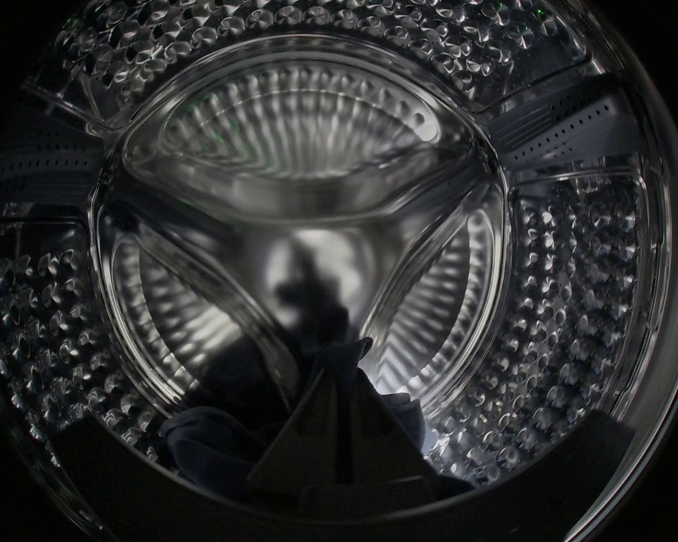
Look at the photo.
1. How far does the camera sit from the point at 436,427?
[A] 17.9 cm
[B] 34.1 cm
A
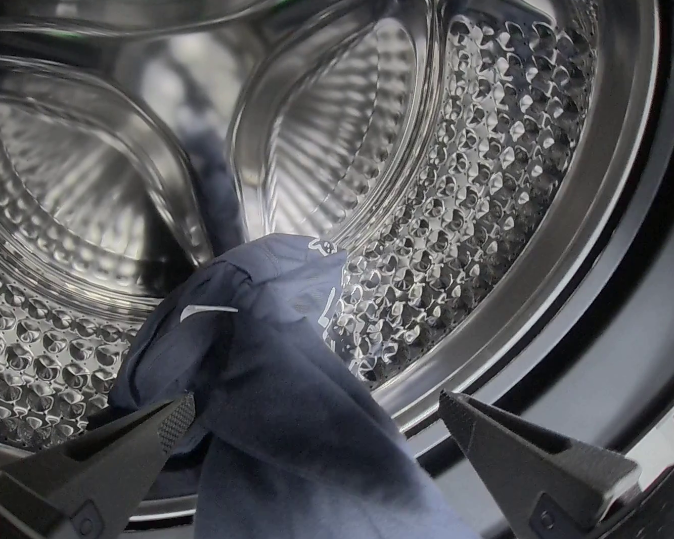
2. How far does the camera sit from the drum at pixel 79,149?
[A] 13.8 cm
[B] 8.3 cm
A
